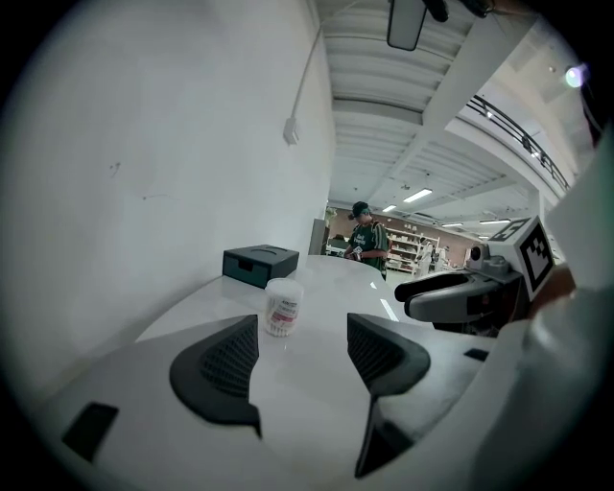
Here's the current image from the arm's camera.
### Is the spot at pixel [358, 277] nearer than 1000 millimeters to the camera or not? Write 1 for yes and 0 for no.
1

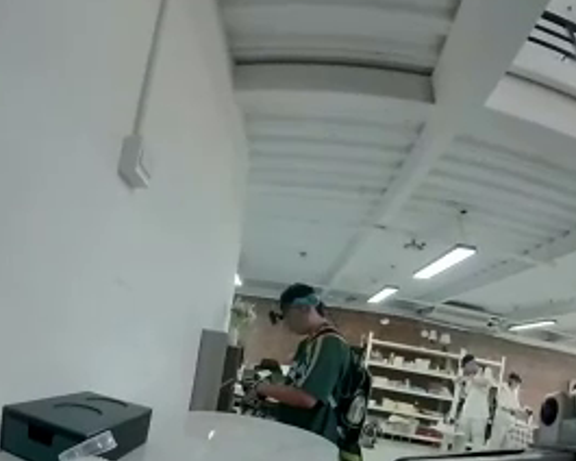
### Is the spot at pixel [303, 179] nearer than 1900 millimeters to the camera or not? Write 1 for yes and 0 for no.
0

